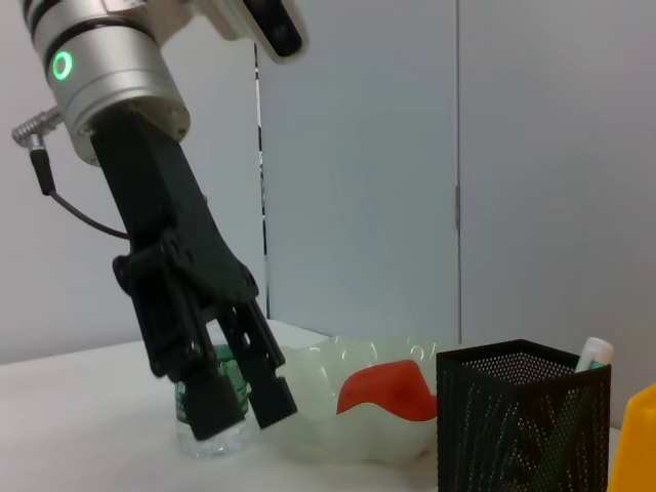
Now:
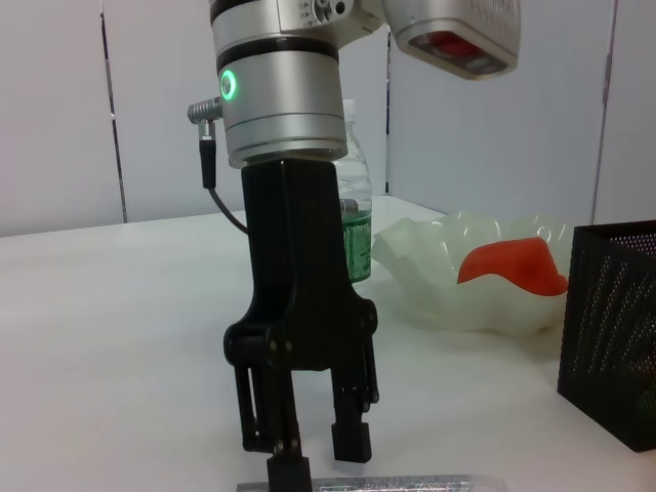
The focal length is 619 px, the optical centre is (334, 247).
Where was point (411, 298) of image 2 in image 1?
[291, 433]
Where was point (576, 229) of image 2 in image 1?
[437, 355]
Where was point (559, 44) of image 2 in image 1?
[413, 178]
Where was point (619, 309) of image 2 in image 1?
[483, 432]
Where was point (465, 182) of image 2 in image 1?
[343, 304]
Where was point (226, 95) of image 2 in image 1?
moved
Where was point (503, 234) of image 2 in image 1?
[380, 355]
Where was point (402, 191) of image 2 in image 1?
[284, 314]
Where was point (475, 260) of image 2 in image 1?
[352, 387]
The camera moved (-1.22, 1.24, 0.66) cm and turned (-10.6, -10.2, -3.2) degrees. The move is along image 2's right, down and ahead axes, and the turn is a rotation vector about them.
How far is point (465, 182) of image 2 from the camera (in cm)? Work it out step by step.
Same point in image 1: (343, 304)
Lens distortion: small
With the camera's turn undone = (343, 304) rotated by (10.6, 10.2, 3.2) degrees = (455, 192)
Shift in x = 455 - 465 = -10 px
Pixels from centre = 455 - 334 = 121 px
Depth = (focal length × move right - pixels from centre × move ahead) / shift = (619 × (-1.22) - 121 × 0.66) / (-10) = (-755.18 - 79.86) / (-10) = -835.04 / (-10) = 83.5 cm
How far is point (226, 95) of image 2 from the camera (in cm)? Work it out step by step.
Same point in image 1: it moved, so can't triangulate
Estimated depth ≈ 26.8 cm
